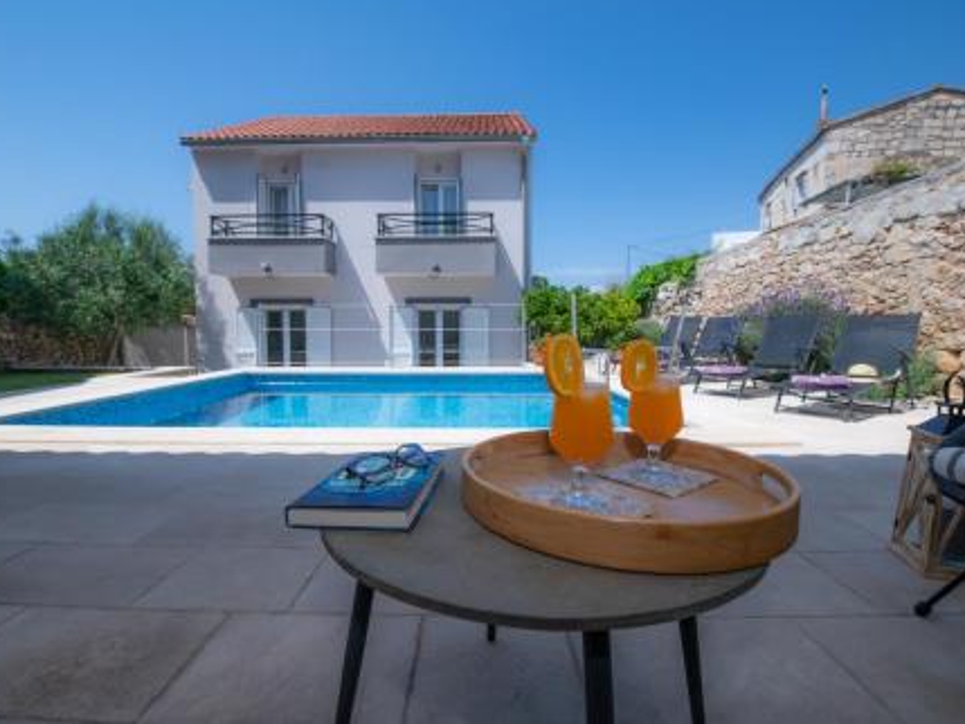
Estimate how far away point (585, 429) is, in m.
1.010
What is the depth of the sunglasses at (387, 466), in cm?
107.8
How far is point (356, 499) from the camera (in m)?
0.874
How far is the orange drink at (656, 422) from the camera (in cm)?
111.8
